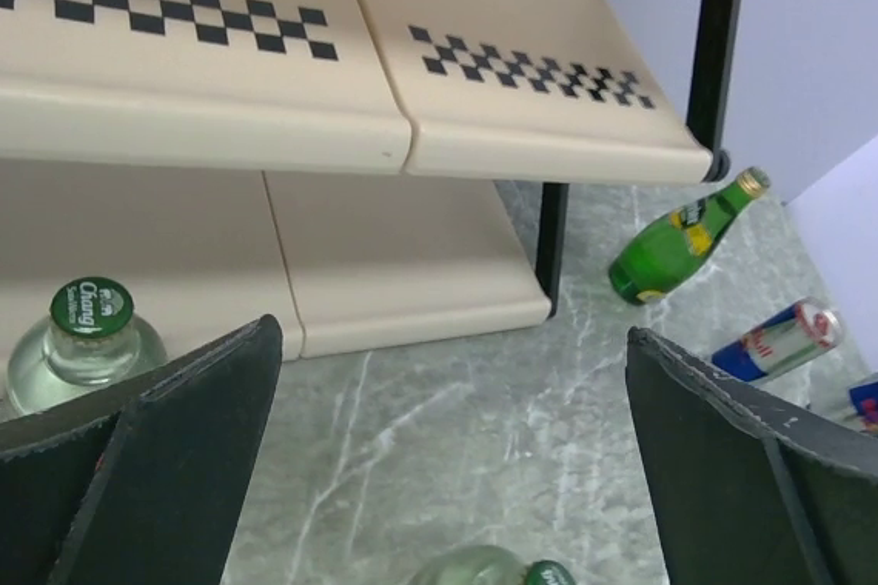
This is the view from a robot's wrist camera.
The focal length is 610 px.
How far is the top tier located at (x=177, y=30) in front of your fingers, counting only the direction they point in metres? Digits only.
0.149
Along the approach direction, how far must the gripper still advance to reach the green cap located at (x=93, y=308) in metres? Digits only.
0.049
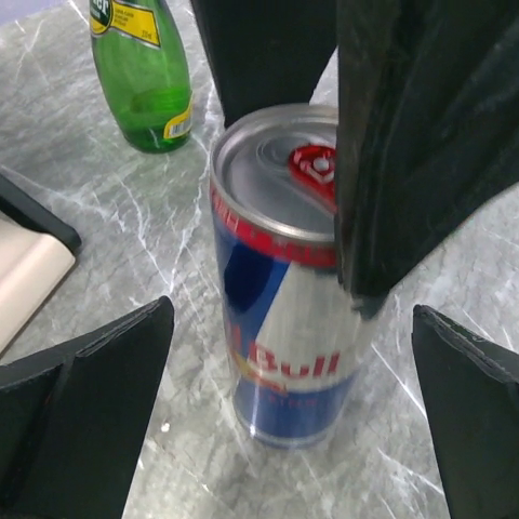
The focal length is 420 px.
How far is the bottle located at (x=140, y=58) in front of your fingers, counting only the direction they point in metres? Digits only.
0.217
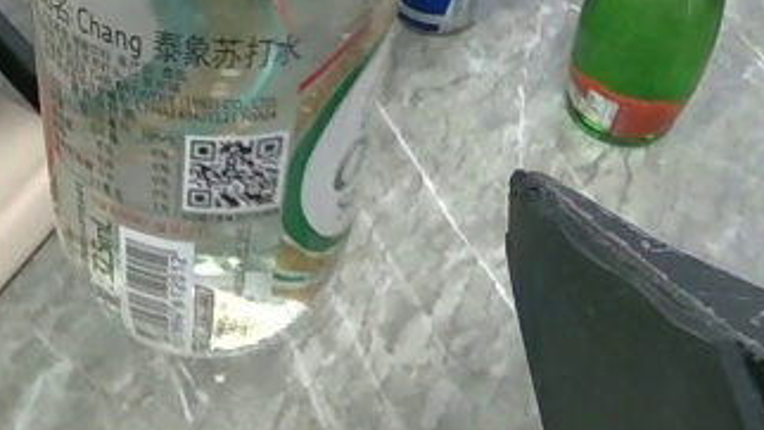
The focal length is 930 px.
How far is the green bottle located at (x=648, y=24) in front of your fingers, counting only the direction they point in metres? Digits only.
0.227
